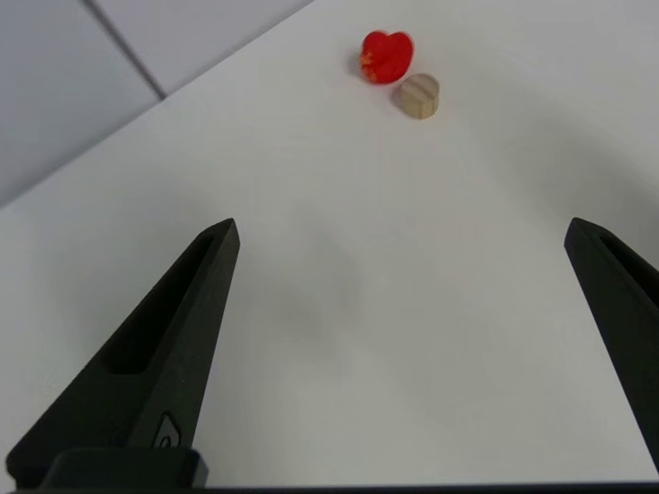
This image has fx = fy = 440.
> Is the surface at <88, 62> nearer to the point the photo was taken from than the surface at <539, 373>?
No.
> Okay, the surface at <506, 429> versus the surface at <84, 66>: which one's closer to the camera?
surface at <506, 429>
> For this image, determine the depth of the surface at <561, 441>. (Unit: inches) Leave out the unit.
10.5
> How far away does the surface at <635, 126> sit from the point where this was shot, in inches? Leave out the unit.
13.4
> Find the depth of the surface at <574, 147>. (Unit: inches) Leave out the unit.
13.6
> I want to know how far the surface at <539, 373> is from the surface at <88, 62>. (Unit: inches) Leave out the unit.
16.9
